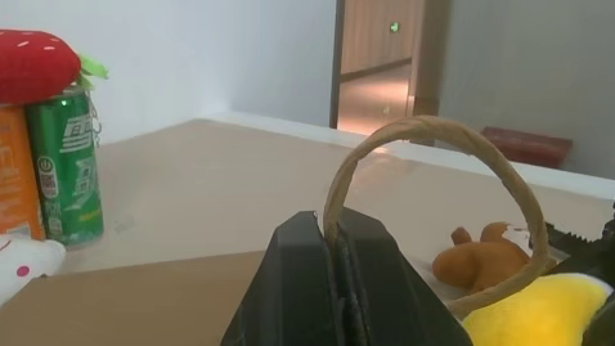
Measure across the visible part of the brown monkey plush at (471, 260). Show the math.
Real size ≈ 6.5 cm
Edges: (440, 281), (505, 238)
Size in pixels = √((505 - 440)² + (281 - 238)²) = 78 px
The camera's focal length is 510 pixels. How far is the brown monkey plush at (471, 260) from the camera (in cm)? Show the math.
Distance = focal length · real size / size in pixels = 510 · 6.5 / 78 = 42.5 cm
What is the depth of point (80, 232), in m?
0.467
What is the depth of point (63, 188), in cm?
45.1
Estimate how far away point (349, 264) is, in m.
0.073
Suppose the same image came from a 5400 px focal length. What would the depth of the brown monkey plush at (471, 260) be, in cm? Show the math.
Distance = focal length · real size / size in pixels = 5400 · 6.5 / 78 = 450.0 cm
